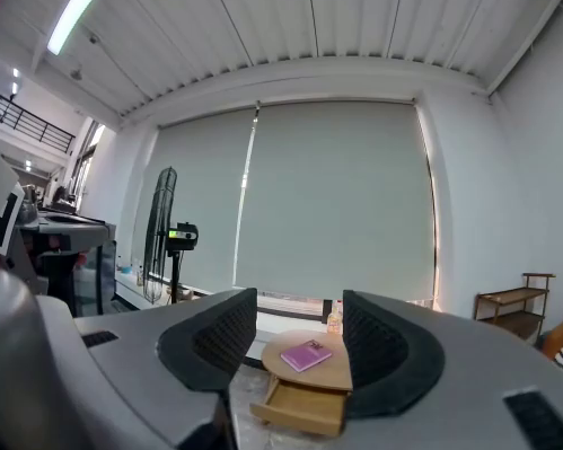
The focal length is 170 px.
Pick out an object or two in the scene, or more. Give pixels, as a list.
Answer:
- table (332, 371)

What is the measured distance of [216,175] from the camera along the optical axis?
5.957 ft

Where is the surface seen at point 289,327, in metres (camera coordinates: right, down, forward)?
(0.052, 0.856, 1.340)

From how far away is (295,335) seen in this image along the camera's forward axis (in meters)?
1.05

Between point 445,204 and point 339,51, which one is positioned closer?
point 445,204

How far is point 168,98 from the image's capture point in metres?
1.96

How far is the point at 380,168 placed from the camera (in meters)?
1.39

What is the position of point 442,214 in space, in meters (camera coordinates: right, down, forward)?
(1.391, -0.053, 1.123)

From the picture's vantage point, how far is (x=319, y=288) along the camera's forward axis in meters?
1.40

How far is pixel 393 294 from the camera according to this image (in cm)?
124.3

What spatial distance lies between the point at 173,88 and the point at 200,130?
0.94 meters

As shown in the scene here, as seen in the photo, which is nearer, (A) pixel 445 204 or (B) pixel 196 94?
(A) pixel 445 204

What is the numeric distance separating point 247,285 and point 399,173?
1769 millimetres

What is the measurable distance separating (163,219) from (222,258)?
0.86m

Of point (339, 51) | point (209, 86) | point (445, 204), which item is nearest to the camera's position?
point (445, 204)

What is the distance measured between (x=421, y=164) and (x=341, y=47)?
4.997 feet

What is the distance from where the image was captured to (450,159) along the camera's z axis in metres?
1.04

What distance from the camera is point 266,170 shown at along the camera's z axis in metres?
1.66
